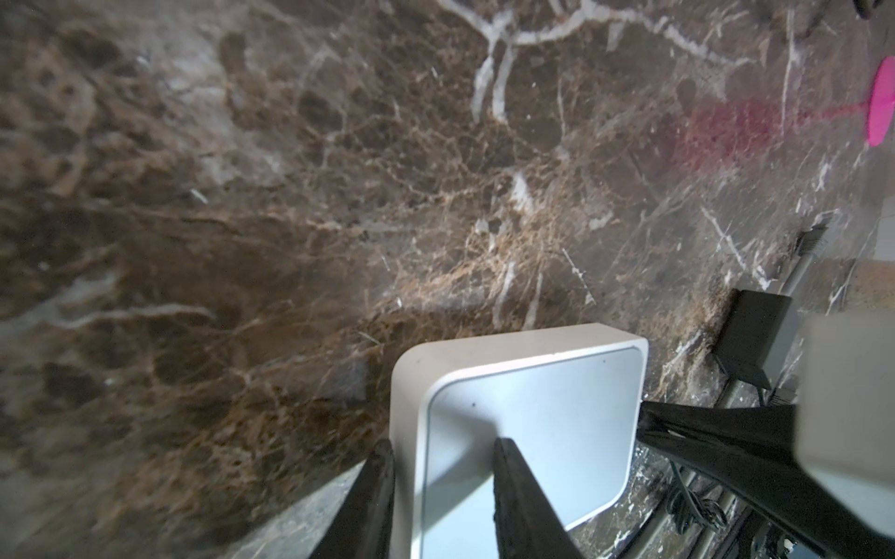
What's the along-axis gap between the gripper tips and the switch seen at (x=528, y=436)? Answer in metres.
Roughly 0.007 m

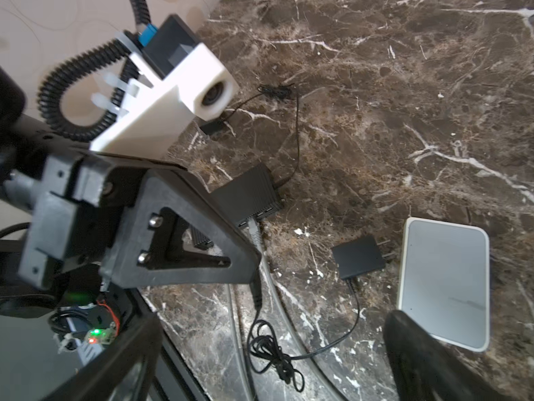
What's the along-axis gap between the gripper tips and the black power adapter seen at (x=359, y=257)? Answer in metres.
Roughly 0.133 m

